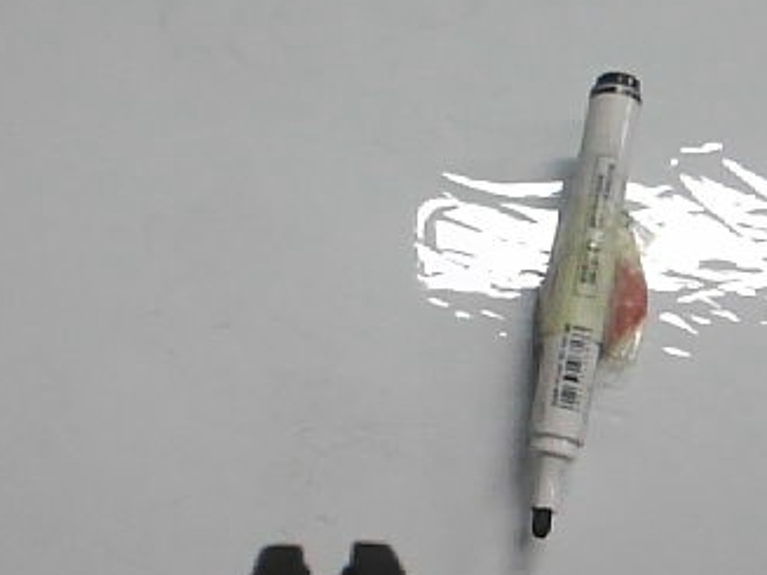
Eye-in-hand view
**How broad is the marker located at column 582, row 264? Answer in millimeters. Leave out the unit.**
19

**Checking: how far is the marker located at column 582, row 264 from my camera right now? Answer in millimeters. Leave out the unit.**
327

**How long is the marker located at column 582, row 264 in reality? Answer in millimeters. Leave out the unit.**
139

